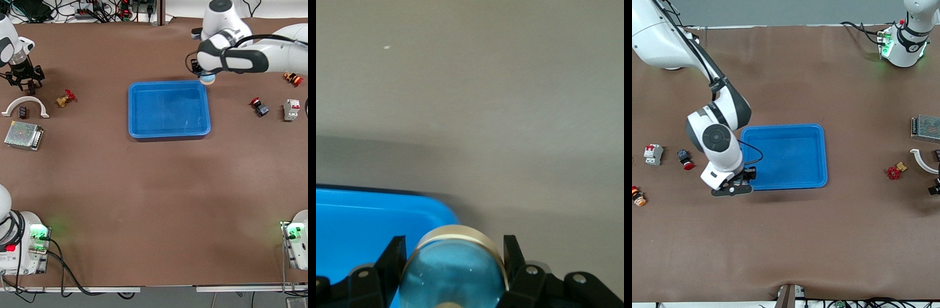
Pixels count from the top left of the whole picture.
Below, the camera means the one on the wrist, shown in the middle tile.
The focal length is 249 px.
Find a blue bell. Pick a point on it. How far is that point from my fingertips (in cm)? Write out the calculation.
Where the fingertips would meet: pixel (453, 245), depth: about 16.4 cm
Blue bell: pixel (453, 275), depth: about 11.9 cm
Ahead = object depth - fingertip depth = 11.9 - 16.4 = -4.5 cm
Right of the fingertips: about 0.3 cm
Down from the fingertips: about -0.1 cm
Straight-line distance = sqrt(ahead^2 + right^2 + down^2) = sqrt((-4.5)^2 + 0.3^2 + (-0.1)^2) = 4.5 cm
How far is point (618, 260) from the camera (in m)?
0.25
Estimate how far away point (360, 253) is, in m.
0.24
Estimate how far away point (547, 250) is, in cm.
24.5
